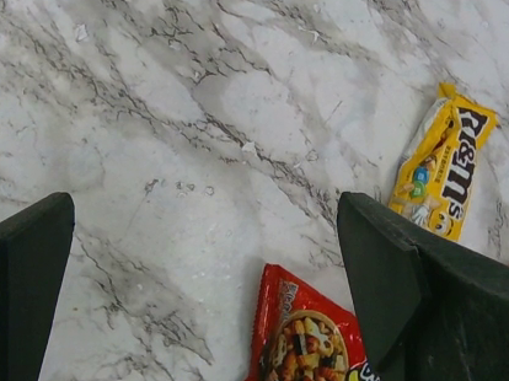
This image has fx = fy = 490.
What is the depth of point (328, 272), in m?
0.311
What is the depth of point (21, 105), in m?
0.272
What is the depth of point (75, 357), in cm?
26.5
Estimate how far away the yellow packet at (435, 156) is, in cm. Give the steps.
Physical size ~ 4.5 cm
Edges: (408, 147), (473, 169)
Size in the image = sqrt((473 - 408)**2 + (169 - 147)**2) = 69 px
Distance from the camera = focal length * physical size / size in the image = 490 * 4.5 / 69 = 32.0 cm
